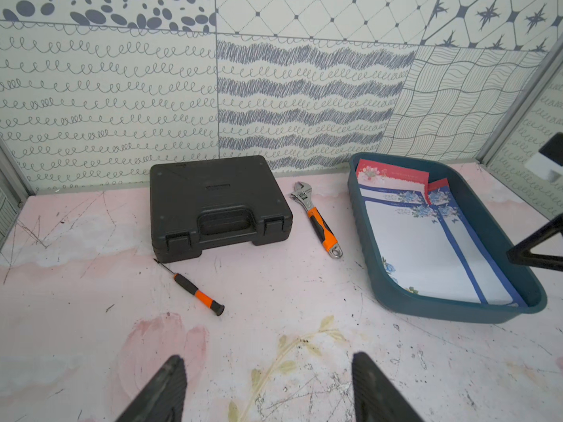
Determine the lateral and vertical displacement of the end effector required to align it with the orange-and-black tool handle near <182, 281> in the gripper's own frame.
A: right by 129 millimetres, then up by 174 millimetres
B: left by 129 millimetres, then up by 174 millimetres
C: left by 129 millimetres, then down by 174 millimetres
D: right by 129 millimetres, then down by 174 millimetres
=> C
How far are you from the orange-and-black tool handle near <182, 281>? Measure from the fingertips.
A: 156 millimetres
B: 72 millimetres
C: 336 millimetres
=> C
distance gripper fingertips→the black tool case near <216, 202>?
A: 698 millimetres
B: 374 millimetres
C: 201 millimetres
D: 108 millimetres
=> B
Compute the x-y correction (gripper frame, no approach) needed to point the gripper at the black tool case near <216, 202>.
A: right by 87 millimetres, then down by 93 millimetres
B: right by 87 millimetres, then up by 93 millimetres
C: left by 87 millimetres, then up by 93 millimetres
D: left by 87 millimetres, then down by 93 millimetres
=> D
